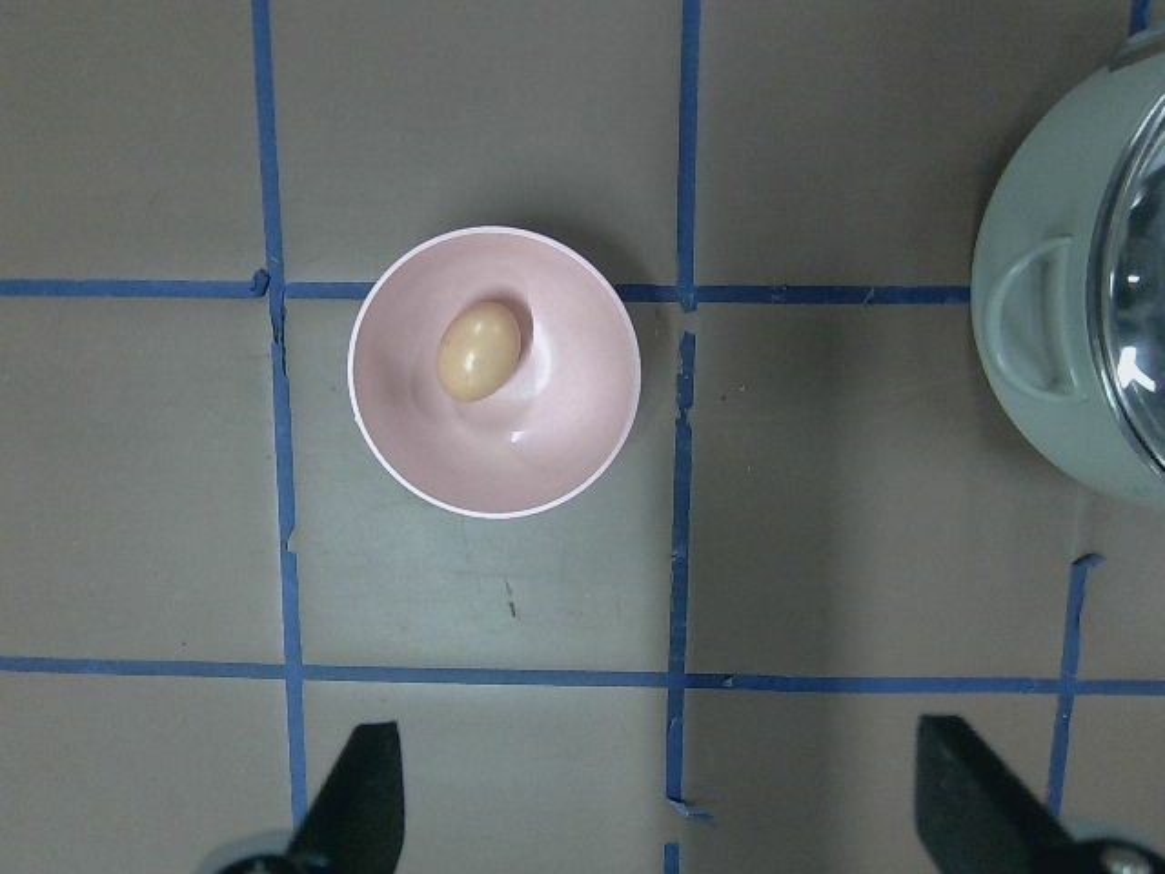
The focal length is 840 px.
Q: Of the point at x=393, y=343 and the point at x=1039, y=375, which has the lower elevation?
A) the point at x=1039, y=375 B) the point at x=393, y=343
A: B)
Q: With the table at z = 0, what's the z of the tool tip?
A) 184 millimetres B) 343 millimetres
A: B)
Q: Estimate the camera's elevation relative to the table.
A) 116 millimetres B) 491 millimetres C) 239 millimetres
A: B)
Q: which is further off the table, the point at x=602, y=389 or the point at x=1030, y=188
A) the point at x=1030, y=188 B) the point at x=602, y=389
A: A)
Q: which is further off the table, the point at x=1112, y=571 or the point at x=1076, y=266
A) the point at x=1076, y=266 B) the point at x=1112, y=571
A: A)
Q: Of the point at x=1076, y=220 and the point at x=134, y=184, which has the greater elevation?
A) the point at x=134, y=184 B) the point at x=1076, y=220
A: B)
